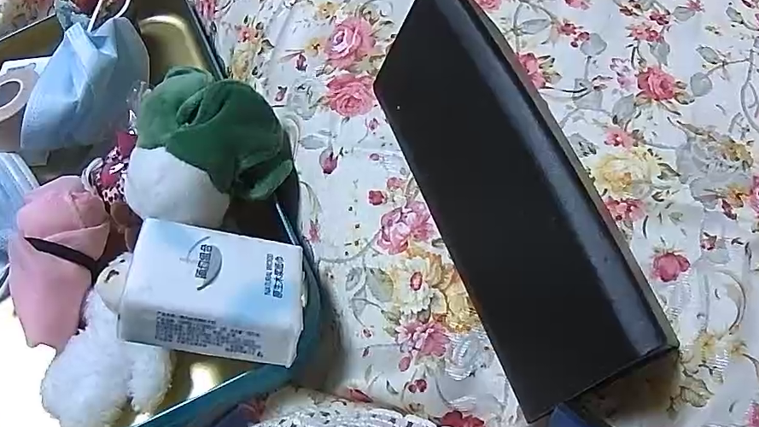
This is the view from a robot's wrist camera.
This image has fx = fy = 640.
Q: If a pointer landed on the tissue pack when it was meant for the white plush bear, which direction would correct it, left or right? Return JSON.
A: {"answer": "left"}
Q: Sharing only one half of the picture, left or right, which half would mostly show the white plush bear? Return JSON.
A: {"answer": "left"}
Q: Sorting the image centre and the tissue pack by x descending, which comes first, the object or the centre? Return JSON.
A: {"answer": "the centre"}
Q: With y growing downward, would a filter keeping objects whose y is smaller than the y of the white plush bear keep the tissue pack? Return JSON.
A: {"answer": "yes"}
